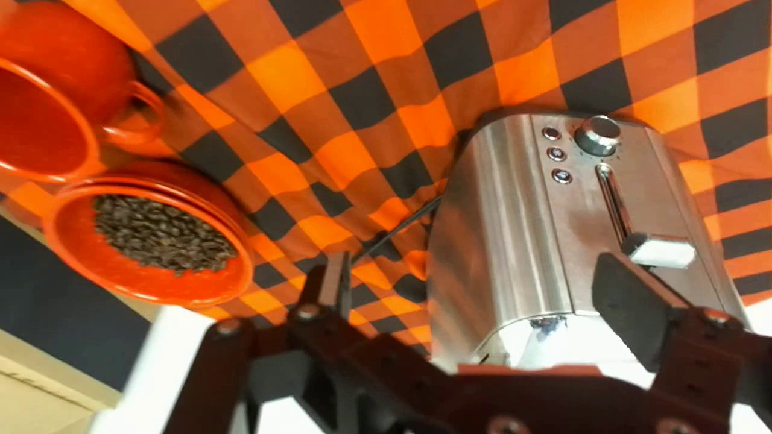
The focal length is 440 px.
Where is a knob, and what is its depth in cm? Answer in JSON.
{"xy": [599, 135], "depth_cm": 26.4}
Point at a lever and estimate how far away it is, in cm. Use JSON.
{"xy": [661, 251], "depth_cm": 21.7}
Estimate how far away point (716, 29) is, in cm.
26.5
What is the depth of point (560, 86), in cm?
29.7
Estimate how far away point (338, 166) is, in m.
0.347
